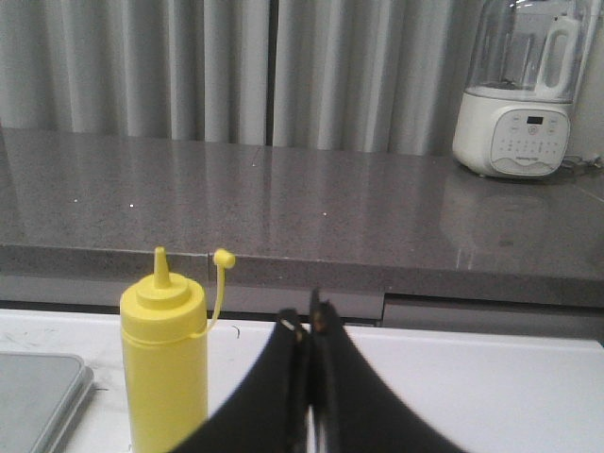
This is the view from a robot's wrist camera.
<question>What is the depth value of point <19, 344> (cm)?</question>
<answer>It's roughly 54 centimeters from the lens.</answer>
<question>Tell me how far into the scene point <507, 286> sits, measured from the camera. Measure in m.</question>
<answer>It's about 0.58 meters away.</answer>
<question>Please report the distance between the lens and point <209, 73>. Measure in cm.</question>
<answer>Somewhere near 112 centimeters.</answer>
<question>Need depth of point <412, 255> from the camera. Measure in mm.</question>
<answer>It's about 607 millimeters away.</answer>
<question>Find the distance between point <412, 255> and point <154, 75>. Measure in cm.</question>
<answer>Close to 84 centimeters.</answer>
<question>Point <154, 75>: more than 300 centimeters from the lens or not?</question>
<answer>No</answer>
